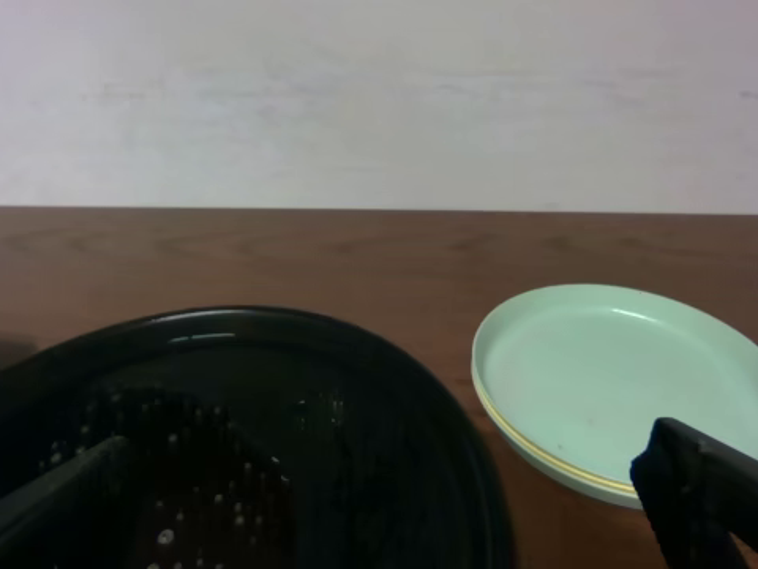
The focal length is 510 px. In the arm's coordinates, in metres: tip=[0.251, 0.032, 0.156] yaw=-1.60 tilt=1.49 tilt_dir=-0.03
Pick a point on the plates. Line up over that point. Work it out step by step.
Plates: pixel (634, 380)
Where the gripper would land: below the picture
Error right in the picture ≈ 0.164 m
Error up in the picture ≈ 0.200 m
Picture right, in the arm's axes = (cos(yaw), sin(yaw)) = (cos(-1.60), sin(-1.60)) = (-0.029, -1.000)
Picture up, in the arm's axes = (-sin(yaw), cos(yaw)) = (1.000, -0.029)
Move = error right × picture right + error up × picture up = 0.164 × (-0.029, -1.000) + 0.200 × (1.000, -0.029) = (0.195, -0.170) m
Goal = tip + move = (0.251, 0.032) + (0.195, -0.170) = (0.446, -0.138) m
Distance to move = √(0.195² + (-0.170)²) = 0.259 m
Lined up before the move (within 0.02 m)? 0.259 ≥ 0.02, so no
